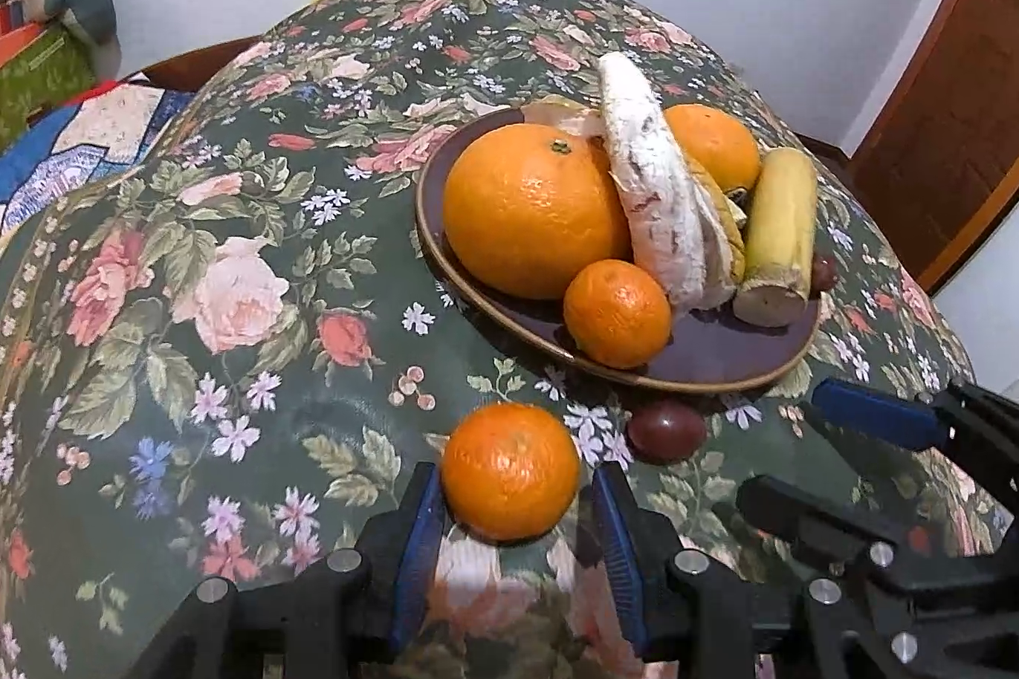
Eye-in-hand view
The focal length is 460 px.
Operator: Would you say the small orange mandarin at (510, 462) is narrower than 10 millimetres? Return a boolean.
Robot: false
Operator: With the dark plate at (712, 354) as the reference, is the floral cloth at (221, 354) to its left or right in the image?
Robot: left
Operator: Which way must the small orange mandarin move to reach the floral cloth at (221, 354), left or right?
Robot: left
